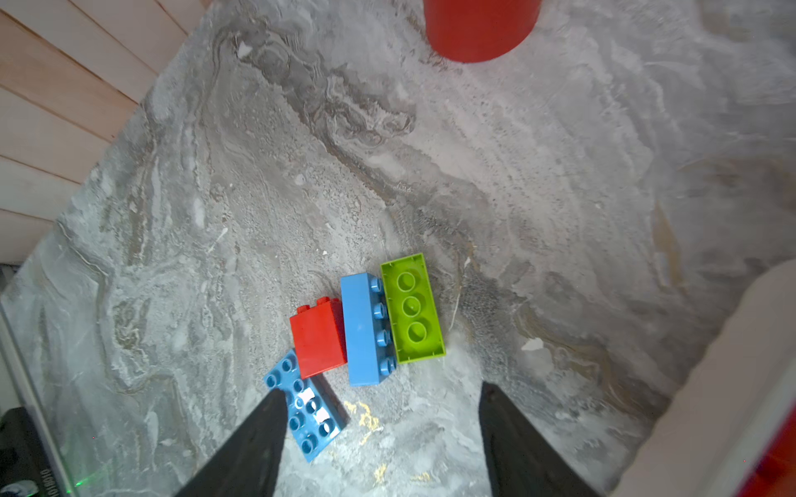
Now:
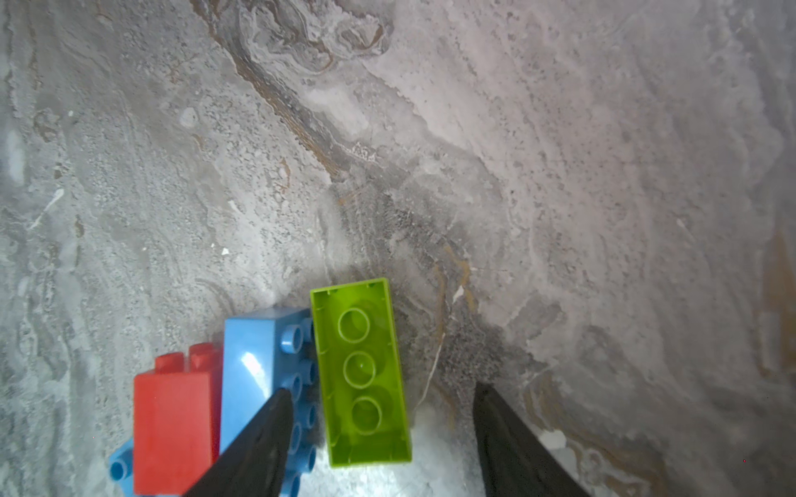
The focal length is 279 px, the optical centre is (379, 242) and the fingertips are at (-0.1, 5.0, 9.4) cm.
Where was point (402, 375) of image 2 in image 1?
[437, 312]
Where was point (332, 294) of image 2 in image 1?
[392, 265]
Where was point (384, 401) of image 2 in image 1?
[427, 324]
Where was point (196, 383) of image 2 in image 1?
[326, 314]
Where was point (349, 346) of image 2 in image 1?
[404, 293]
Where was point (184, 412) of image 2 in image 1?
[320, 329]
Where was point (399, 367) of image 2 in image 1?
[434, 307]
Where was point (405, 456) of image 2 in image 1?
[441, 352]
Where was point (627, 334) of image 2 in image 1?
[573, 274]
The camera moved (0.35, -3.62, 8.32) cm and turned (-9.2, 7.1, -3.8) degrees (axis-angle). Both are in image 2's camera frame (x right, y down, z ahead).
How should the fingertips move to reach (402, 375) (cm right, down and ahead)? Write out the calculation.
Match in image 1: (437, 312)
Lens distortion: small
With the camera's turn undone = (437, 312) rotated by (9.2, -7.1, 3.8) degrees = (397, 267)
Shift in y = 267 - 375 = -108 px
Pixels from centre = 267 - 242 = 25 px
Depth = (focal length · move down - pixels from centre · move ahead) / shift = (279 · (-3.62) - 25 · 8.32) / (-108) = (-1009.98 - 208) / (-108) = -1217.98 / (-108) = 11.3 cm
Right of the camera ≈ 0.9 cm
Down from the camera ≈ 5.1 cm
From the fingertips = (right, down, depth) - fingertips = (0.9, 5.1, 11.3) - (-0.1, 5.0, 9.4) = (1.0, 0.1, 1.9) cm
If I closed now, would that point be between the fingertips? no
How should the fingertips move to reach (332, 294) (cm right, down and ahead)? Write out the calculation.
Match in image 1: (392, 265)
Lens distortion: small
With the camera's turn undone = (392, 265) rotated by (9.2, -7.1, 3.8) degrees = (357, 220)
Shift in y = 220 - 294 = -74 px
Pixels from centre = 220 - 242 = -22 px
Depth = (focal length · move down - pixels from centre · move ahead) / shift = (279 · (-3.62) - (-22) · 8.32) / (-74) = (-1009.98 - (-183.04)) / (-74) = -826.94 / (-74) = 11.2 cm
Right of the camera = (x - centre x) · depth / focal length = (332 - 379) · 11.2 / 279 = -1.9 cm
Down from the camera = (y - centre y) · depth / focal length = (294 - 242) · 11.2 / 279 = 2.1 cm
From the fingertips = (right, down, depth) - fingertips = (-1.9, 2.1, 11.2) - (-0.1, 5.0, 9.4) = (-1.8, -2.9, 1.8) cm
If I closed now, would that point be between the fingertips? no
